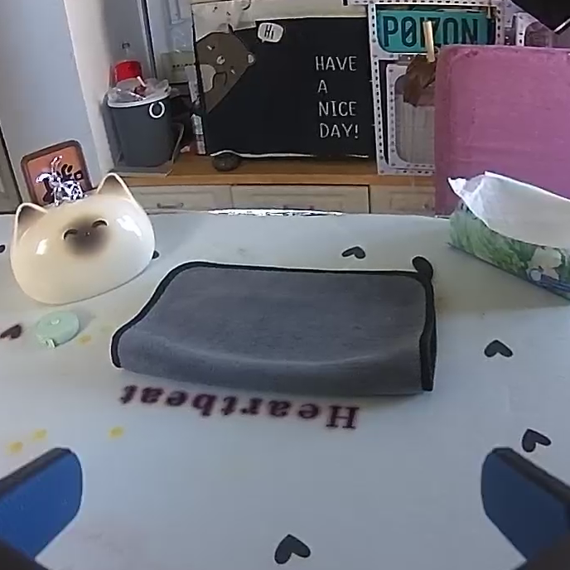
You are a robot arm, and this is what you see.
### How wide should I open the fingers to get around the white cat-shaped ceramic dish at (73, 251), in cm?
11.2 cm

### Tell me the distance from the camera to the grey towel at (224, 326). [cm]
60.8 cm

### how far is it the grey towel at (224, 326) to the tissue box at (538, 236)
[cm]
33.0 cm

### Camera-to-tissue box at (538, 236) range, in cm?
59.1 cm

